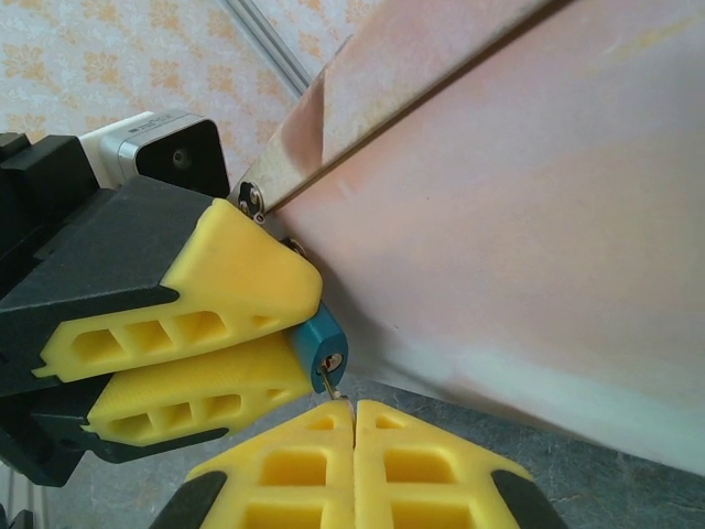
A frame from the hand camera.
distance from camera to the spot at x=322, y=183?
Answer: It's about 3.9 inches away.
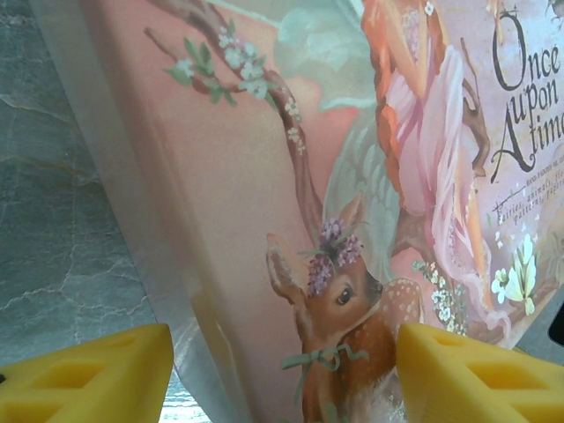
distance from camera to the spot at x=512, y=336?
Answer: It's about 5.2 inches away.
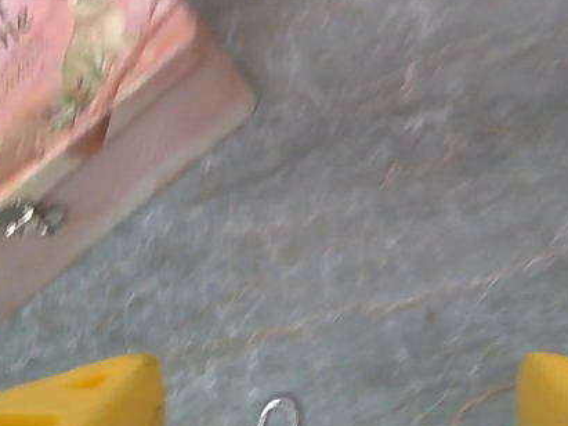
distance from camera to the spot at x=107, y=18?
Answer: It's about 10.0 inches away.
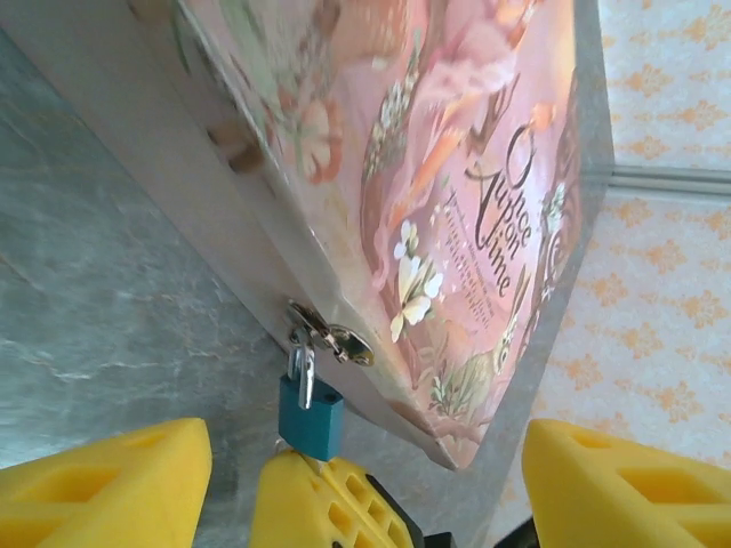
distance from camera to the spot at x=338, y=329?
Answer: It's about 5.3 inches away.
